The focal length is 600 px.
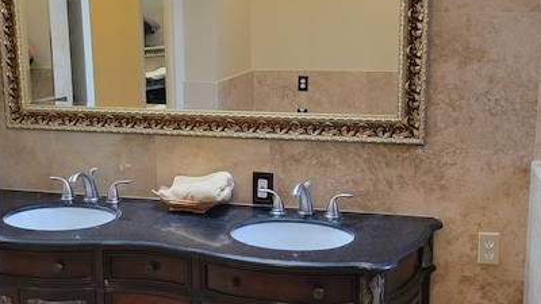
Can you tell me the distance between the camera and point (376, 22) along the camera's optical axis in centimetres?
214

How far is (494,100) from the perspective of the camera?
2.09 metres

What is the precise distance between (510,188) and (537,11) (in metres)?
0.62

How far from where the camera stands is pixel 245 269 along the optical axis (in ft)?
6.17

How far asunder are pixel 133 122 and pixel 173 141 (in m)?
0.19

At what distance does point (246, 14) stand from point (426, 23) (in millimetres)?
675

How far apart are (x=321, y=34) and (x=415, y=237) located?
2.65 feet

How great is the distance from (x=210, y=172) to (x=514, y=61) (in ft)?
3.98

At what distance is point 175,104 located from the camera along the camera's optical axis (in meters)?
2.39

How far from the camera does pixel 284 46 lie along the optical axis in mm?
2243

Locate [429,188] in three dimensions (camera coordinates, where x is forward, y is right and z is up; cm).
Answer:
(220, 58, -13)

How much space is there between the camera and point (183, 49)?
2343mm

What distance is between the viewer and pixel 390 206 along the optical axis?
225 cm

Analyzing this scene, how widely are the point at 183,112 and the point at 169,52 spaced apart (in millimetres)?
247

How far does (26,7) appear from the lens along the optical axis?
2.46 meters

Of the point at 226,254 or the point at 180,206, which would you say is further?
the point at 180,206

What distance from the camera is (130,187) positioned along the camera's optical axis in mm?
2510

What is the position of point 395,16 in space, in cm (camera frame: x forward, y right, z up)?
(211, 45, 48)

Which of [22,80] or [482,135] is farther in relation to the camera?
[22,80]

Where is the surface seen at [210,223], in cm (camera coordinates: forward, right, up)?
(218, -22, -26)

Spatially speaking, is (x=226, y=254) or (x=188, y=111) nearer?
(x=226, y=254)
